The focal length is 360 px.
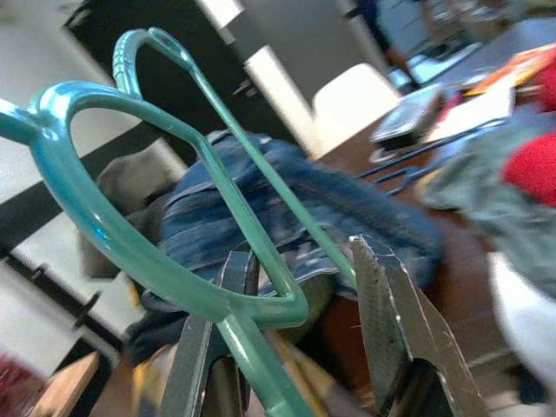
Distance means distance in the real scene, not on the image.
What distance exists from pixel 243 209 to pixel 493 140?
0.40 metres

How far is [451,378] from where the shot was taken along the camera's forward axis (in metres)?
0.06

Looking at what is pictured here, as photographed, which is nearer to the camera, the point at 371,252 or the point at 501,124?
the point at 371,252

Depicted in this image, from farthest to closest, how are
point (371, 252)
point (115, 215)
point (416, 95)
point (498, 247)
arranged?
point (416, 95) → point (498, 247) → point (371, 252) → point (115, 215)

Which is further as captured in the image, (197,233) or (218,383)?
(197,233)

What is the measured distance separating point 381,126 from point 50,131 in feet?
2.16

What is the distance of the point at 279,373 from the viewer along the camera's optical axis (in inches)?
2.55

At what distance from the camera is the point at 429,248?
378mm

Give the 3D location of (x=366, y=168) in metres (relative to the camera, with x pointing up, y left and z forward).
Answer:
(0.071, -0.152, 0.643)

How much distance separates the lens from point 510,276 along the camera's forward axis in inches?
12.62

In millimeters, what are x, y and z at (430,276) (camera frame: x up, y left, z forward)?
(-73, -156, 371)

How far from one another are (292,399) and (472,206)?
387mm

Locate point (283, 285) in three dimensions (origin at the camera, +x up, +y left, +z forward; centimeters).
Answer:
(-2.2, 0.0, 10.0)

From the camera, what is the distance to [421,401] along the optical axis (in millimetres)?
66

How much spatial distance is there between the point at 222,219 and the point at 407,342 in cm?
33.9

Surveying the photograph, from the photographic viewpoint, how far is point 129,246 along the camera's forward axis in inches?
2.39

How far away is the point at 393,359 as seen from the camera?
72 mm

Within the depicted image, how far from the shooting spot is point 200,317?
0.07 meters

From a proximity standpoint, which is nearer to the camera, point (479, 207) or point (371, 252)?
point (371, 252)

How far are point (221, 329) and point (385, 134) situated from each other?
597 mm

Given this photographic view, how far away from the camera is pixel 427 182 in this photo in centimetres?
47.2

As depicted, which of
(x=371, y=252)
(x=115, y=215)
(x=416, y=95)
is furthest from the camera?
(x=416, y=95)
